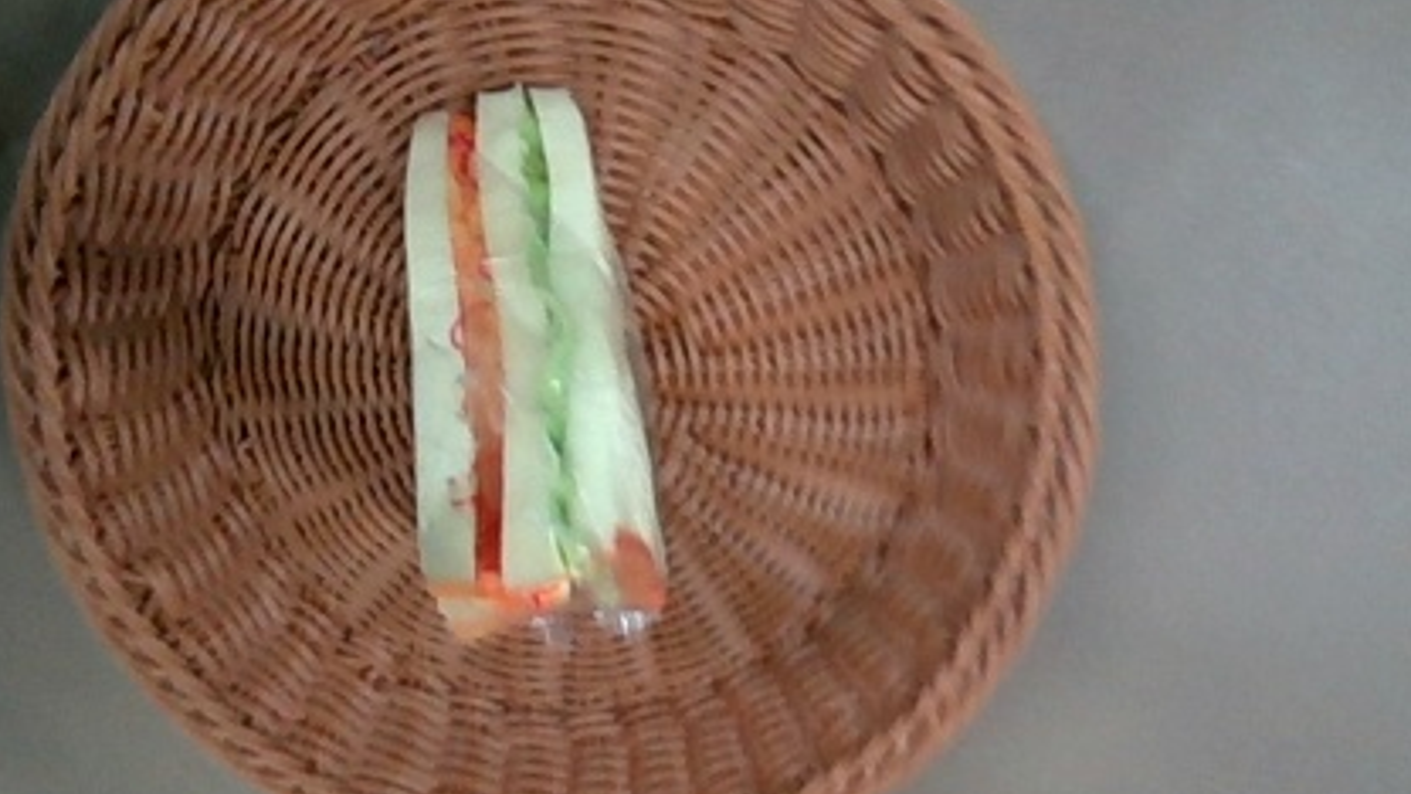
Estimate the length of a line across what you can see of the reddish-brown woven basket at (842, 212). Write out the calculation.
True size: about 28.8 cm
Edges: (5, 347), (1093, 347)
Size in the image = 1093 - 5 = 1088 px
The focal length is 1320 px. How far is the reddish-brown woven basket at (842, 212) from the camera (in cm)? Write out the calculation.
Depth = focal length * true size / size in the image = 1320 * 28.8 / 1088 = 34.9 cm
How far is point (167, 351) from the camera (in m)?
0.38
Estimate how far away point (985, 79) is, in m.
0.33
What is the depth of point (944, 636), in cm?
37.4
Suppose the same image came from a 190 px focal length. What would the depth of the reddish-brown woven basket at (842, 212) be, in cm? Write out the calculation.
Depth = focal length * true size / size in the image = 190 * 28.8 / 1088 = 5.0 cm
